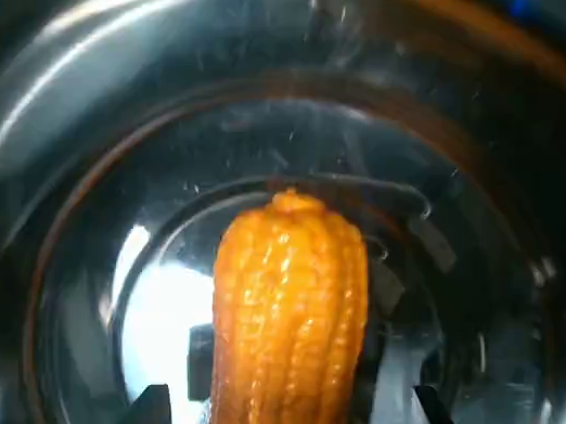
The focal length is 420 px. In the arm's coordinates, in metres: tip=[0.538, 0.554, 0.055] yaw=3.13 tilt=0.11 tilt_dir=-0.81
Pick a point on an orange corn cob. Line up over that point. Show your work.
Orange corn cob: pixel (285, 332)
Spot straight below the gripper: (293, 390)
Error right in the picture ≈ 0.003 m
Error up in the picture ≈ 0.029 m
Picture right, in the arm's axes = (cos(yaw), sin(yaw)) = (cos(3.13), sin(3.13)) = (-1.000, 0.012)
Picture up, in the arm's axes = (-sin(yaw), cos(yaw)) = (-0.012, -1.000)
Move = error right · picture right + error up · picture up = 0.003 · (-1.000, 0.012) + 0.029 · (-0.012, -1.000) = (-0.003, -0.029) m
Goal = tip + move = (0.538, 0.554) + (-0.003, -0.029) = (0.535, 0.525) m
Length of the move = √((-0.003)² + (-0.029)²) = 0.029 m
Lined up before moving (within 0.02 m)? 0.029 ≥ 0.02, so no
